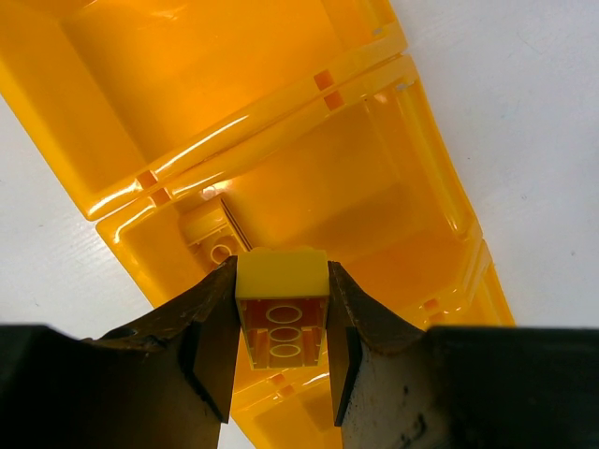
How far do you reckon point (281, 341) is from point (570, 315)?
Options: 136 mm | 261 mm
-> 261 mm
Hey, which is nearer the camera, point (494, 116) or point (570, 315)?
Options: point (494, 116) | point (570, 315)
-> point (494, 116)
depth from camera for point (456, 344)
Options: 147 mm | 71 mm | 17 mm | 34 mm
-> 34 mm
Looking at this photo, what's the depth of point (281, 341)?
Options: 41 mm | 97 mm | 149 mm | 63 mm
-> 149 mm
